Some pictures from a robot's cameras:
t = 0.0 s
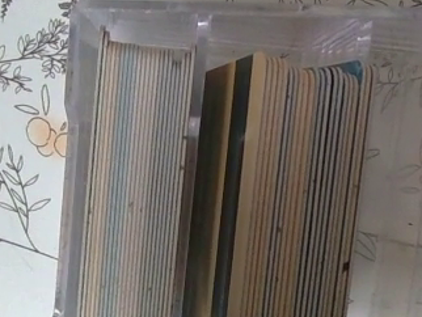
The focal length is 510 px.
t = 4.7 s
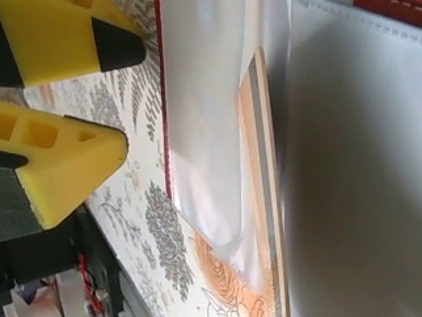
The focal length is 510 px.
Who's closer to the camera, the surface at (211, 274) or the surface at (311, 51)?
The surface at (311, 51).
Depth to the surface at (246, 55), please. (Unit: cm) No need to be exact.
13 centimetres.
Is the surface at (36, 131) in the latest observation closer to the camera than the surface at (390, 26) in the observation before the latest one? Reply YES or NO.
NO.
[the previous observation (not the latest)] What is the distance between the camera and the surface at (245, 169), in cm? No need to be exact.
8 centimetres.
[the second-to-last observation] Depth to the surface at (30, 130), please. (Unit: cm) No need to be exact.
18 centimetres.
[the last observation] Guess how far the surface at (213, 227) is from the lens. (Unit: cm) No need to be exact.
18 centimetres.
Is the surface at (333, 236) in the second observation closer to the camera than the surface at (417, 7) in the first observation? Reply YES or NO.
YES.
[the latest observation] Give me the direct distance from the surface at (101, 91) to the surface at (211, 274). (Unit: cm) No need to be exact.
14 centimetres.
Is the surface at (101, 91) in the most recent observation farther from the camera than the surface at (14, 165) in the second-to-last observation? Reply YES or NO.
YES.
